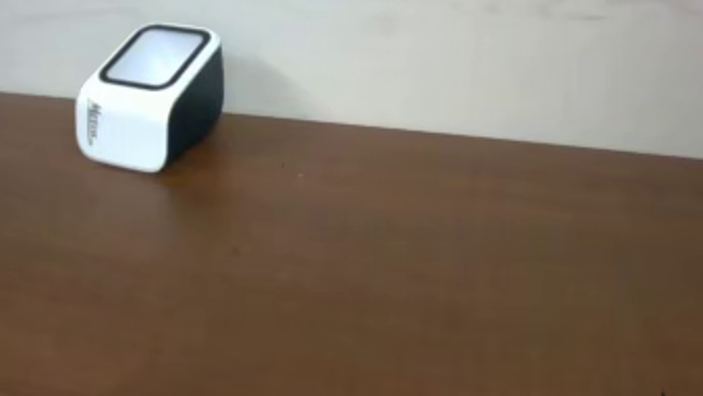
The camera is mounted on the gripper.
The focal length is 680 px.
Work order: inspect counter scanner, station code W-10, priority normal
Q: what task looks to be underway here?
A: No task is clearly underway; the device is just sitting on the surface with nothing being handled.
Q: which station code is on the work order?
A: The station code is W-10.
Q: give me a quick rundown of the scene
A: A brown wood-look surface fills most of the view, with a pale wall behind it. A white and black boxy device with a dark-framed window sits at the upper left, near the wall. The rest of the surface is basically clear.
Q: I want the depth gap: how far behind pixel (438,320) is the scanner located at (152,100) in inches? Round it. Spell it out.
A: Five inches.
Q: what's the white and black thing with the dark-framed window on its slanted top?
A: Looks like a desktop barcode scanner
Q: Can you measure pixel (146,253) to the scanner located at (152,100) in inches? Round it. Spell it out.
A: Five inches.
